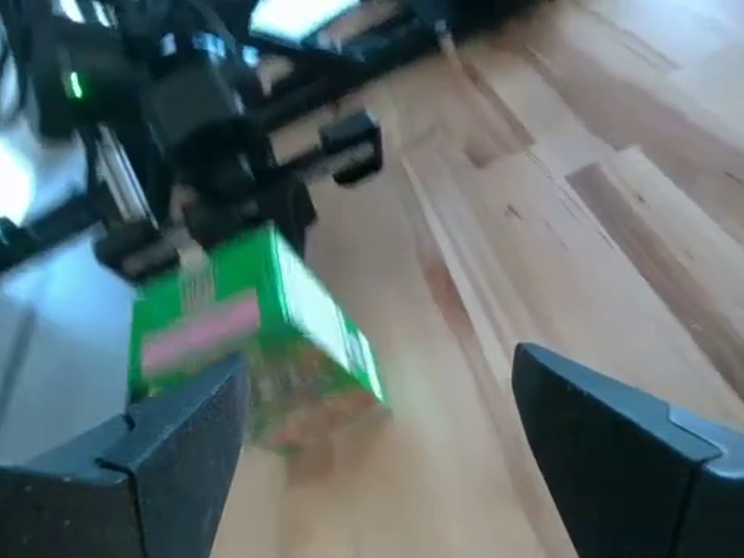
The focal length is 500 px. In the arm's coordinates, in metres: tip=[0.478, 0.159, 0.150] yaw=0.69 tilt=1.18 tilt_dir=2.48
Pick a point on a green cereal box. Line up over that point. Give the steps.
Green cereal box: at (244, 303)
Going straight down, the gripper lands at: (532, 550)
Error right in the image ≈ -0.062 m
Error up in the image ≈ 0.060 m
Image right, in the arm's axes = (cos(yaw), sin(yaw)) = (cos(0.69), sin(0.69)) = (0.771, 0.637)
Image up, in the arm's axes = (-sin(yaw), cos(yaw)) = (-0.637, 0.771)
Move = error right × image right + error up × image up = -0.062 × (0.771, 0.637) + 0.060 × (-0.637, 0.771) = (-0.086, 0.007) m
New position = tip + move = (0.478, 0.159) + (-0.086, 0.007) = (0.392, 0.166) m
Length of the move = √((-0.086)² + 0.007²) = 0.086 m
Already lined up (within 0.02 m)? 0.086 ≥ 0.02, so no
